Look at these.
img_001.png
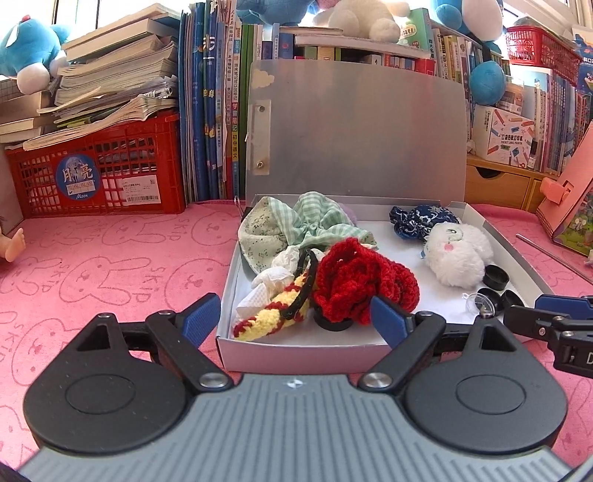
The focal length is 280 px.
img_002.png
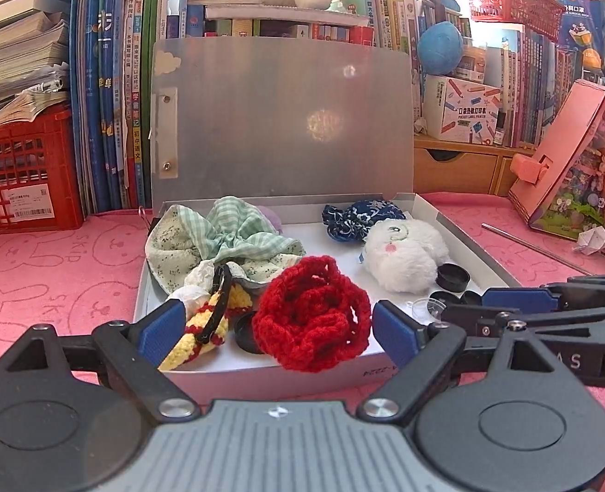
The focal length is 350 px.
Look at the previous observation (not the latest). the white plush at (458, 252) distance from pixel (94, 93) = 42.1 cm
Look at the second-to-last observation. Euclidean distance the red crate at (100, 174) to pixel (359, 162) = 37.8 cm
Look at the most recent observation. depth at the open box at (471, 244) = 32.0 cm
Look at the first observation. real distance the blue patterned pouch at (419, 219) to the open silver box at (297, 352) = 23.1 cm
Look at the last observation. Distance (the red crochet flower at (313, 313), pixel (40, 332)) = 11.3 cm
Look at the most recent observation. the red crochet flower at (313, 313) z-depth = 15.6 cm
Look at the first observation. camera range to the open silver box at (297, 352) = 15.0 cm
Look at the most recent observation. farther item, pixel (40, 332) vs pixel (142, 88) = pixel (142, 88)
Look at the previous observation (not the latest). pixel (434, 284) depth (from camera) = 24.5 cm
